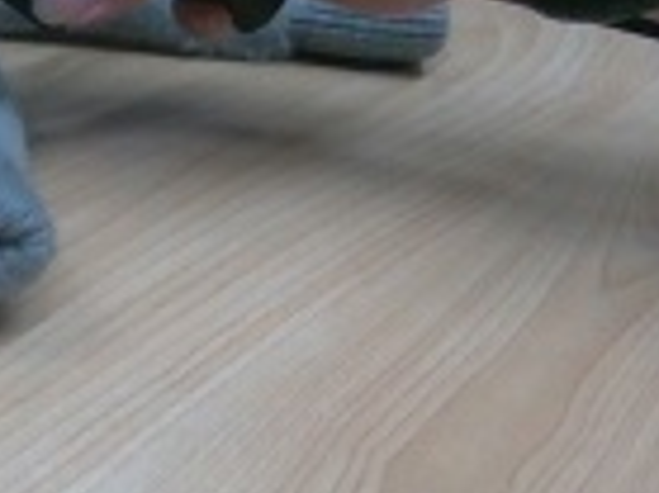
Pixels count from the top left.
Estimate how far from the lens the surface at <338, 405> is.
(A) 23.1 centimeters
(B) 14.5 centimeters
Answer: (A) 23.1 centimeters
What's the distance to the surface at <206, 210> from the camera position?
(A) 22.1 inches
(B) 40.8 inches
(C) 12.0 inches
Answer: (C) 12.0 inches
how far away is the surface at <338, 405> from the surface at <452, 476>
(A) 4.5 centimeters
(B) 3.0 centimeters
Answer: (B) 3.0 centimeters
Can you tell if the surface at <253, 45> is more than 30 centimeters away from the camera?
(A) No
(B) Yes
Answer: (B) Yes
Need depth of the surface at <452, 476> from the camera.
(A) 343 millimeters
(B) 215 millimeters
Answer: (B) 215 millimeters
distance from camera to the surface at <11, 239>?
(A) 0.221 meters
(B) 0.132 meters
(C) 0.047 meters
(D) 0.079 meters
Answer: (A) 0.221 meters
